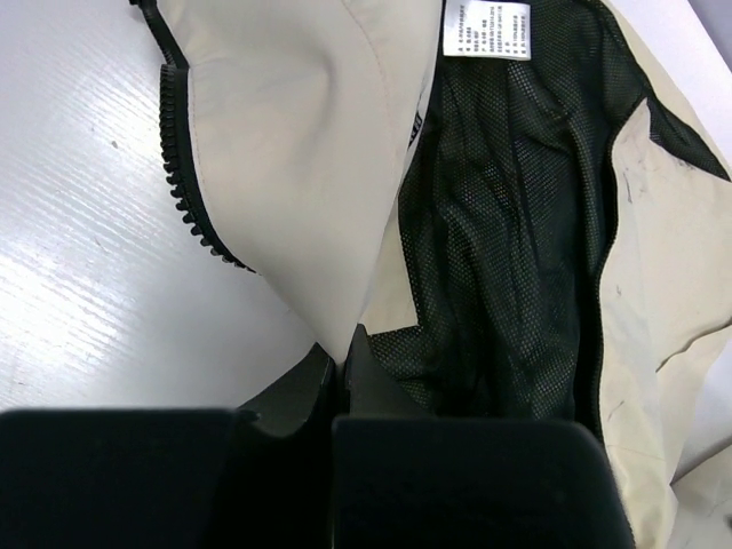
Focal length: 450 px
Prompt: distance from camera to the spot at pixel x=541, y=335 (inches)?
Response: I'd estimate 10.9 in.

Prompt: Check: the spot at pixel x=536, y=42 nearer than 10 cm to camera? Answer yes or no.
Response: No.

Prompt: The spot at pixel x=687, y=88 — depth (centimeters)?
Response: Estimated at 42.3 cm.

